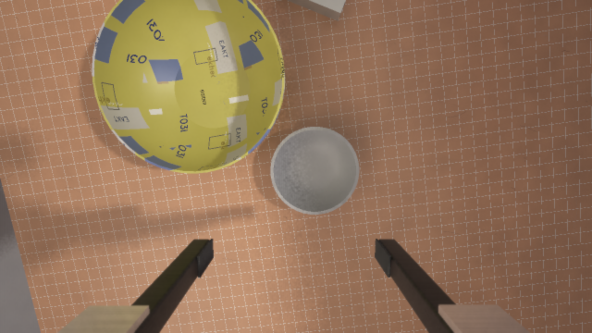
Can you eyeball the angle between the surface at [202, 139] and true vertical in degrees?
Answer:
53°.
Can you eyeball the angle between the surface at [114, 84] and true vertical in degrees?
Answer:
14°.
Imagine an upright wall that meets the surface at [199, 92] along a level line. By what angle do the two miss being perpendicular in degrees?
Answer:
0°.
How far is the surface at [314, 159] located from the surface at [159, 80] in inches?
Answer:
7 in.
